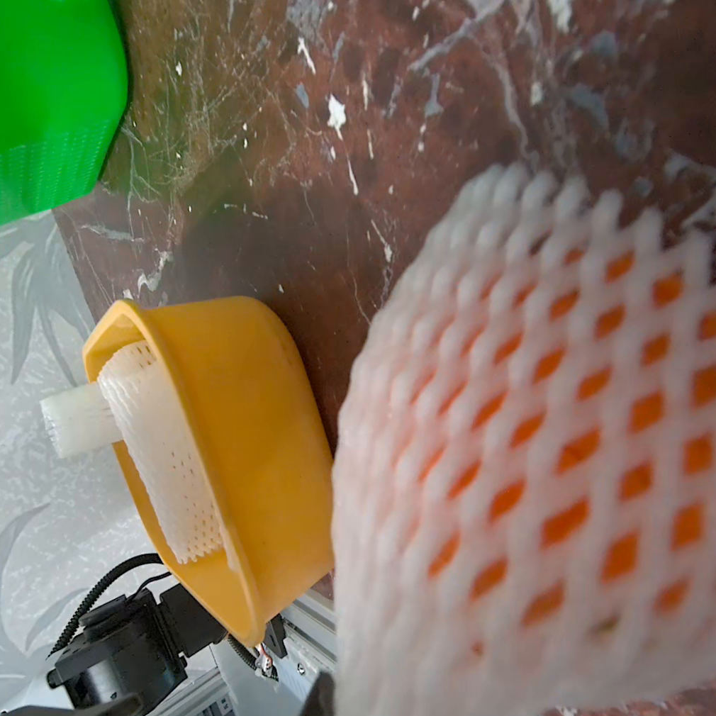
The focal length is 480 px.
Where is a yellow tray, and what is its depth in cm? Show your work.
Location: (222, 347)
Edge pixels: (172, 305), (280, 609)
Apparent span = √((280 - 172)² + (609 - 305)²) = 323 px
Physical span ≈ 13.1 cm
Depth = focal length · physical span / apparent span = 480 · 13.1 / 323 = 19.5 cm
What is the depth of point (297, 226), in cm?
20.0
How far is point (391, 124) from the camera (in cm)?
14.5
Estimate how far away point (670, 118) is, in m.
0.092
